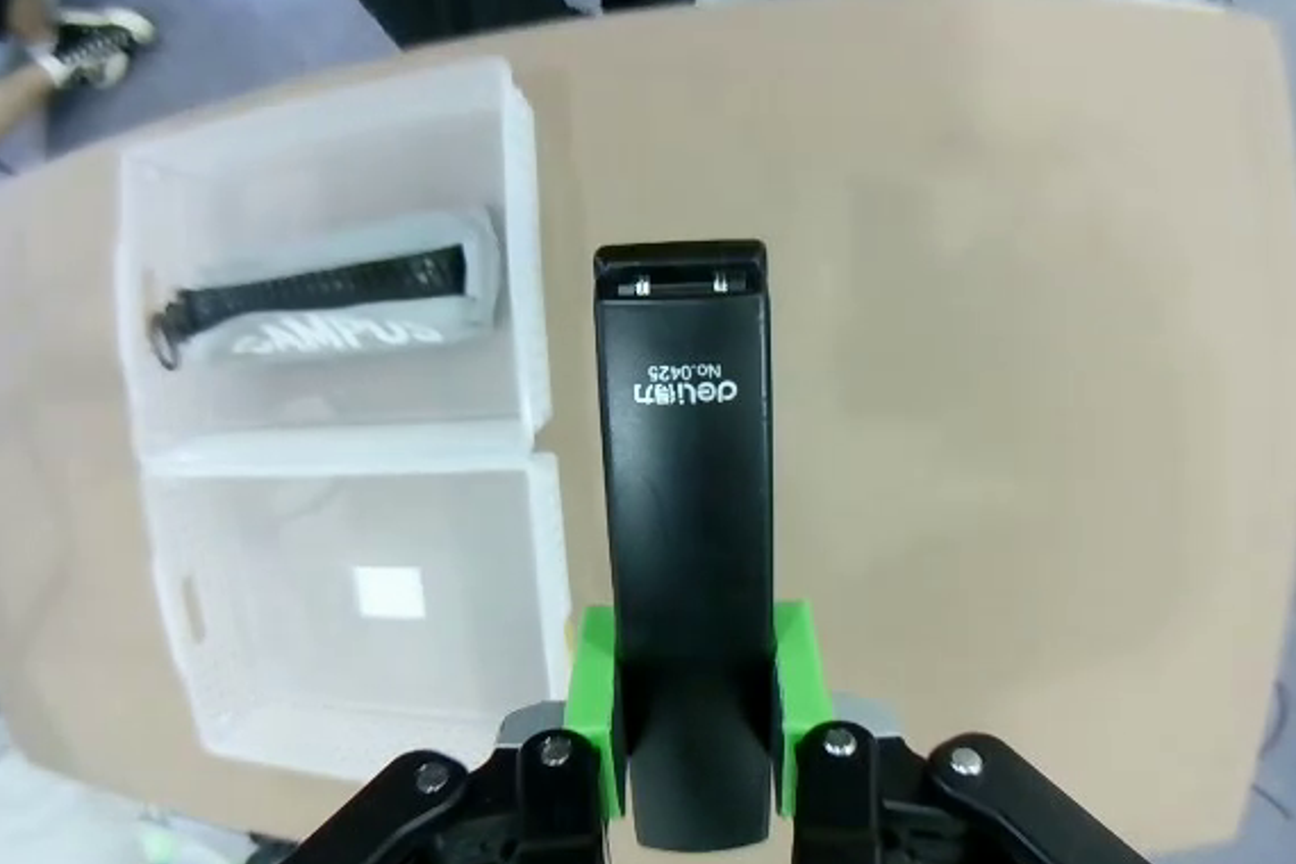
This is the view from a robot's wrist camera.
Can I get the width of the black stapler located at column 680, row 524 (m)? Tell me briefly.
Something like 0.024 m.
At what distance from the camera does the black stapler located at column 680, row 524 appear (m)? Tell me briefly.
Around 0.121 m.
